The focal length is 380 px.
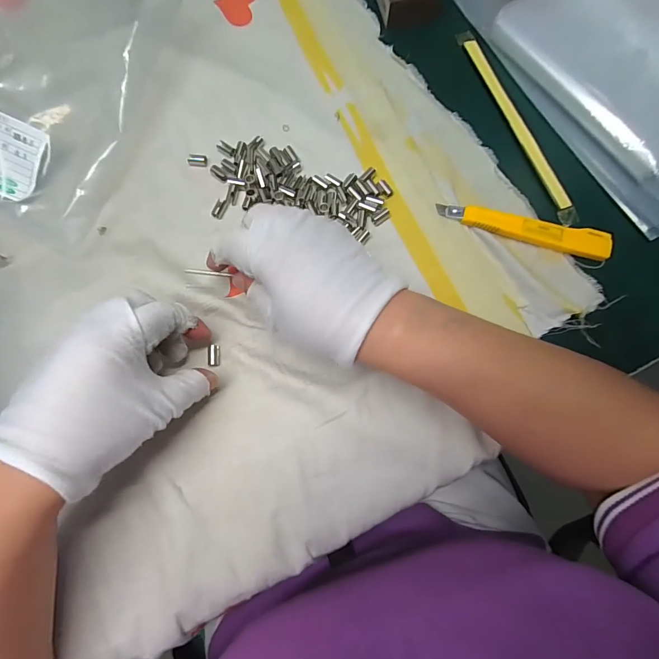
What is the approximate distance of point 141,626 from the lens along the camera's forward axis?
9.48 inches

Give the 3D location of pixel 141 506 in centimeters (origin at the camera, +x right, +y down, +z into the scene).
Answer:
(-12.7, 11.9, 25.5)

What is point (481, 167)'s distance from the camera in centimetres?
31.6

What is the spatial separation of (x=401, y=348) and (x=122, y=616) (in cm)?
24.6

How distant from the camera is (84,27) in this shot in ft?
1.072

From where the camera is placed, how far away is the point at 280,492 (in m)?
0.256

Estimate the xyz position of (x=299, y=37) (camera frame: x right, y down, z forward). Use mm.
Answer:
(-28, -266, 345)

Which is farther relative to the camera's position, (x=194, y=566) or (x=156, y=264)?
(x=156, y=264)

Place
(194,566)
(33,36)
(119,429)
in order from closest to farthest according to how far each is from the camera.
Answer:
(119,429) → (194,566) → (33,36)

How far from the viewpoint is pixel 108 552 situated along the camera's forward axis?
9.87 inches

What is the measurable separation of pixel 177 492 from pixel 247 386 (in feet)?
0.273

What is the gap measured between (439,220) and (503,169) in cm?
7.4

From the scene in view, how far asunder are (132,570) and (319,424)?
0.501 ft

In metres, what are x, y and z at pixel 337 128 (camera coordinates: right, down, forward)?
(0.007, -0.172, 0.323)

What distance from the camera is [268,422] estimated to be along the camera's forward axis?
26.6cm

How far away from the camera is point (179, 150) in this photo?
1.050 ft

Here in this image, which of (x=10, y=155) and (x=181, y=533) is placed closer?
(x=181, y=533)

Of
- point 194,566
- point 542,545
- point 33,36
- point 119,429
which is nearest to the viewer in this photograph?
point 119,429

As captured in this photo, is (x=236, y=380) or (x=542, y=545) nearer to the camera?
(x=236, y=380)

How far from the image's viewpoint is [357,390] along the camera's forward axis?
273mm

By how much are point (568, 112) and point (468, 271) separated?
17.1 cm

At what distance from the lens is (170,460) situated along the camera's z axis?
262 mm

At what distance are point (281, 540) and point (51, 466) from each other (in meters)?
0.144
